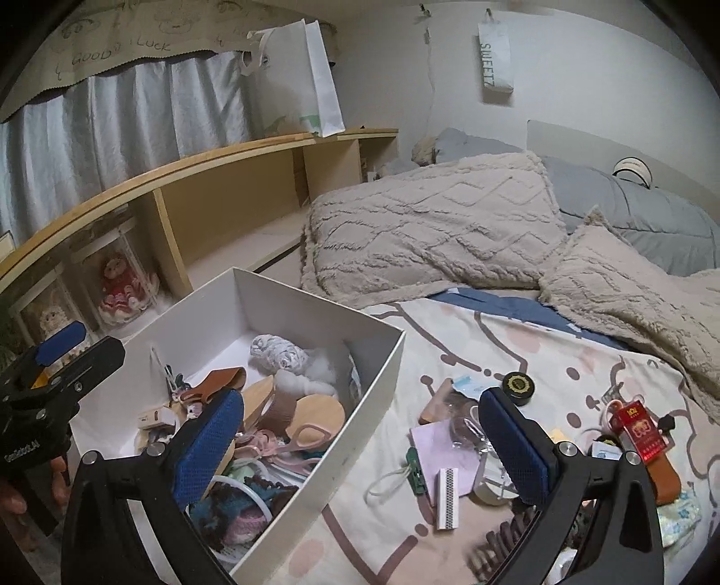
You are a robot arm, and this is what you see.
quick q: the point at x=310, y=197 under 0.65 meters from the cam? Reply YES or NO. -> NO.
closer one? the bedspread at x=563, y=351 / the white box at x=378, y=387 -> That would be the white box.
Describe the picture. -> A gripper with blue pads is held over a bed where an open white box and many small items lie, with pillows and a wooden shelf behind.
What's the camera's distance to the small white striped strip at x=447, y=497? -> Around 0.211 meters.
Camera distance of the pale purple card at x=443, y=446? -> I'd estimate 0.269 meters.
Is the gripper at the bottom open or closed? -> The gripper is open.
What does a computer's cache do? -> It keeps frequently used data close at hand so it can be accessed faster.
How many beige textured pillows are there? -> Two pillows
